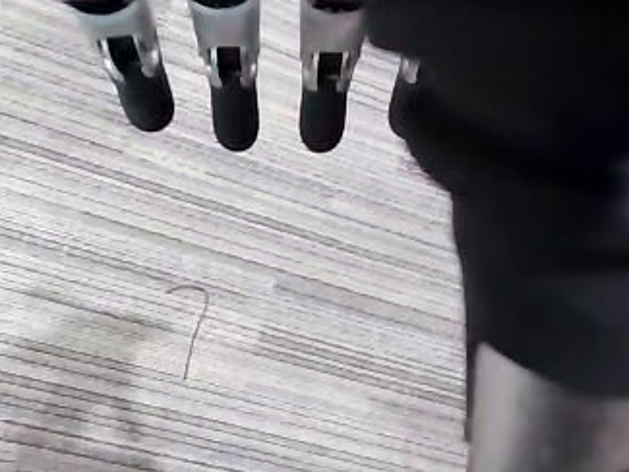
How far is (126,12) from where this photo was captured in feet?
0.427

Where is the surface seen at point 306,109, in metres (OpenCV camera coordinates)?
(-0.003, -0.040, 0.191)

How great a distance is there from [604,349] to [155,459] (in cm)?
55.8

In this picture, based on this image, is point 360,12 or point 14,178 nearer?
point 360,12

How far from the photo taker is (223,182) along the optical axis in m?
0.648

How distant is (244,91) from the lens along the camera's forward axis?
180 mm

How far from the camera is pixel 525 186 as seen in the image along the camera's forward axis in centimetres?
6.3

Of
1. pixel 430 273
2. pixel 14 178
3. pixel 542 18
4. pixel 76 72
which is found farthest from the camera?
pixel 430 273

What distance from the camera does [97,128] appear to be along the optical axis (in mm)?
623

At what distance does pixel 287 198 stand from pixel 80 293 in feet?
0.800

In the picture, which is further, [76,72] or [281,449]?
[76,72]

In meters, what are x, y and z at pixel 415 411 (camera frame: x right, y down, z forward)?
(0.111, 0.194, 0.637)

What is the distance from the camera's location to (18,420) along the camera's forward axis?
0.526 m

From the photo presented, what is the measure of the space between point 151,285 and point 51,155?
6.61 inches

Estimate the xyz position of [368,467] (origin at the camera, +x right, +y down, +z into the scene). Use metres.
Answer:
(0.057, 0.245, 0.604)

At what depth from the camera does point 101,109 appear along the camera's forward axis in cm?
63.0

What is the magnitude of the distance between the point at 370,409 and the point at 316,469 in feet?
0.284

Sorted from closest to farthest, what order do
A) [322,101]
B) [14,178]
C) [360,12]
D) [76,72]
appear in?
[360,12], [322,101], [14,178], [76,72]

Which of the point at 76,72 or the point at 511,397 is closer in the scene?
the point at 511,397

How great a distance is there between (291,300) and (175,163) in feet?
0.641

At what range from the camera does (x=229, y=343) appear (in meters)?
0.603

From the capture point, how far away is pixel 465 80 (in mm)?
64

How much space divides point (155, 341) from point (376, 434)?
25.4cm
